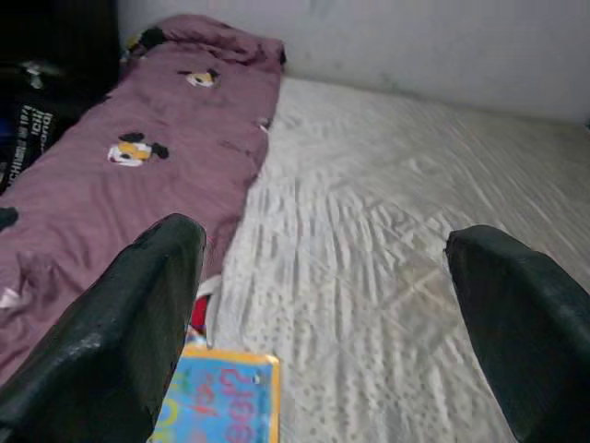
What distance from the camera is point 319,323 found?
0.56 meters

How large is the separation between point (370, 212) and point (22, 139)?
3.288ft

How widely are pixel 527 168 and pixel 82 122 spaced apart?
1219mm

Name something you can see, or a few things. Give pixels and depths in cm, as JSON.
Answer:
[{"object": "book", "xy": [221, 406], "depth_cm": 43.4}]

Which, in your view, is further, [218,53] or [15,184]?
[218,53]

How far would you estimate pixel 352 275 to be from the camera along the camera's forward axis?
0.65 metres

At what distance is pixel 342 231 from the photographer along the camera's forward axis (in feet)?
2.41

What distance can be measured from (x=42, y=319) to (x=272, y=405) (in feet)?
0.93

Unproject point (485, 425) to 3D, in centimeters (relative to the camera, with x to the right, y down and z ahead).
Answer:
(24.3, 26.5, 47.5)

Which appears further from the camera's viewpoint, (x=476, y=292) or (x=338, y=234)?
(x=338, y=234)

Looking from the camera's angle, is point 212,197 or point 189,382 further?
point 212,197

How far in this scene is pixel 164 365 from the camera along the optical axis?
7.6 centimetres

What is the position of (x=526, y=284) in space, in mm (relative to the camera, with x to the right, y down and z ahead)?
(43, 12, 69)

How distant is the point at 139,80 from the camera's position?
3.479ft

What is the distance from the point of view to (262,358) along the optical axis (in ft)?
1.60

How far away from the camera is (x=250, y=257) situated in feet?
2.10

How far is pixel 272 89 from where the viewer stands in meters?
1.20

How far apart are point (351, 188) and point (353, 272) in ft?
0.88
